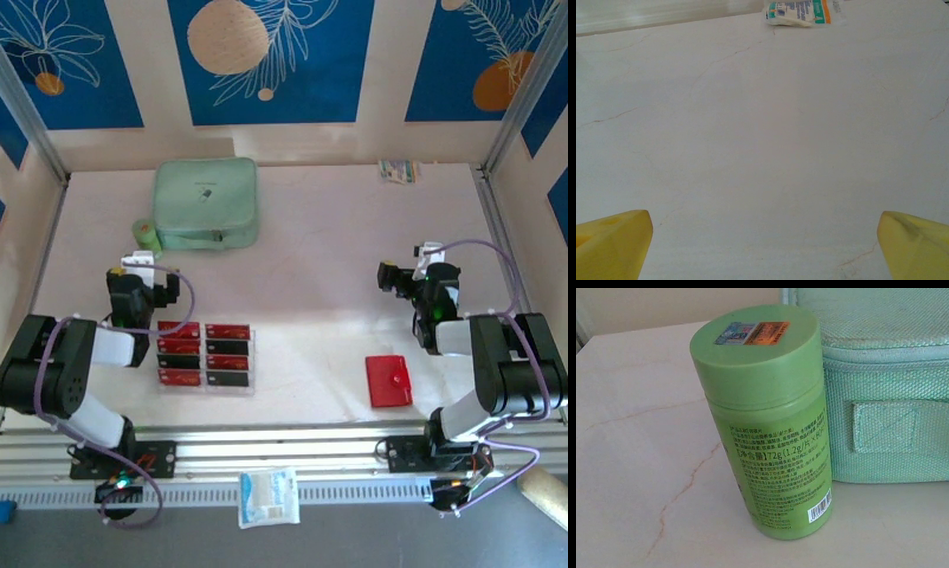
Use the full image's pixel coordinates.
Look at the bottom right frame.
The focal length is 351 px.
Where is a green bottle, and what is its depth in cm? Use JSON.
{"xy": [766, 421], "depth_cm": 13.4}
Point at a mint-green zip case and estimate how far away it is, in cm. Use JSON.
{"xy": [947, 377], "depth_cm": 15.2}
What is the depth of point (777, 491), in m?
0.16
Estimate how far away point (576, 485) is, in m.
0.25
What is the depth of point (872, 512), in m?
0.20
